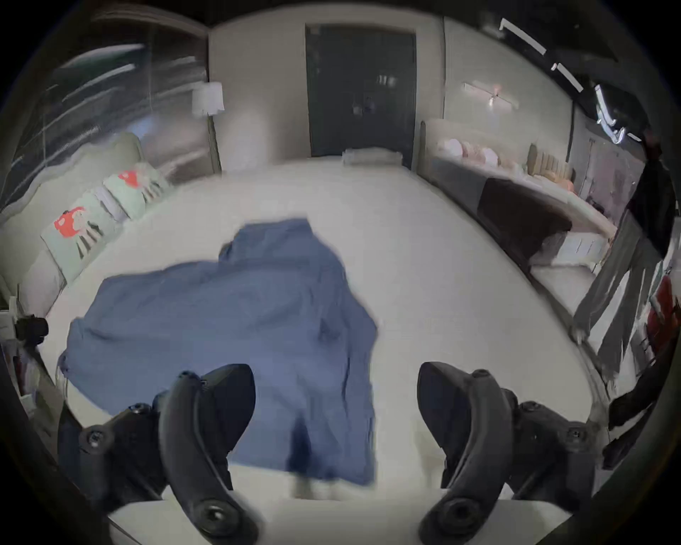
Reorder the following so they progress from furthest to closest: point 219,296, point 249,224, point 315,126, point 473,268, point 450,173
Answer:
point 315,126 > point 450,173 > point 249,224 > point 473,268 > point 219,296

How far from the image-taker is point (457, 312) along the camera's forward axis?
0.850 feet

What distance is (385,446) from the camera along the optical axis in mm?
139

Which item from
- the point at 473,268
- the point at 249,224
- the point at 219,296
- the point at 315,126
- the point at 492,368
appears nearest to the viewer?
the point at 492,368

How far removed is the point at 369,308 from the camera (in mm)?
266

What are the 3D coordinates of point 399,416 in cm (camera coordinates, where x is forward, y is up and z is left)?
(16.2, -14.1, -5.8)

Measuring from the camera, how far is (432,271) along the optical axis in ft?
1.07

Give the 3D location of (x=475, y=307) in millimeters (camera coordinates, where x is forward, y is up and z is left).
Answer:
(264, -52, -209)

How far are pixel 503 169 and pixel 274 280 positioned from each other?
3.30 metres

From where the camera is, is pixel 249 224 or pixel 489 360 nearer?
pixel 489 360

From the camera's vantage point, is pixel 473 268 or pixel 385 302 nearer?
pixel 385 302

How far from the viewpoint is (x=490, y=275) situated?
31.6 centimetres

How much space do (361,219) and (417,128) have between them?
2733 millimetres

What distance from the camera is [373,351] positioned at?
220 millimetres

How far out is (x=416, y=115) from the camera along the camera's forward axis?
212.0cm

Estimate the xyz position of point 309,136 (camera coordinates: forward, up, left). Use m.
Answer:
(2.292, 1.839, 0.418)

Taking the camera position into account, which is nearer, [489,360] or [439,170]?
[489,360]

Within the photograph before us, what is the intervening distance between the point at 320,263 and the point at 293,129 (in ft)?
8.97

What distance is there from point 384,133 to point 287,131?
4.338 feet

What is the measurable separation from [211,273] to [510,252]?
1.63 metres

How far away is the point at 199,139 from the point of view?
5.851 ft

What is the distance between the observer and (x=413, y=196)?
2.031ft

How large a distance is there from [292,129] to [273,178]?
200.6cm
